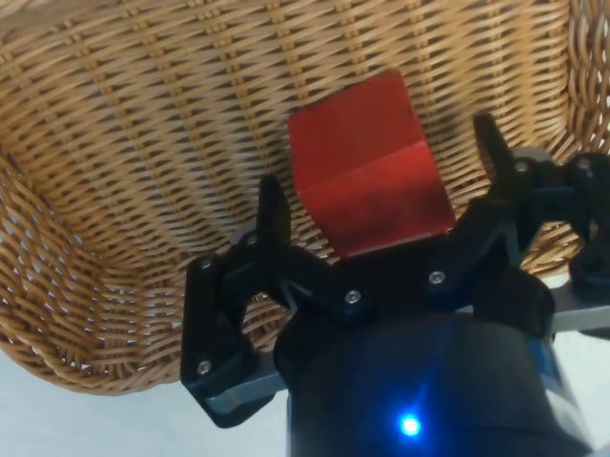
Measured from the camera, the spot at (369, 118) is 22cm away.
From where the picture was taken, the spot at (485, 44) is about 24cm away.
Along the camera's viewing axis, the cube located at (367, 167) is 21cm out.
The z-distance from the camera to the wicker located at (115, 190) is 27cm.
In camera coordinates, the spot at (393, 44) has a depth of 23cm.
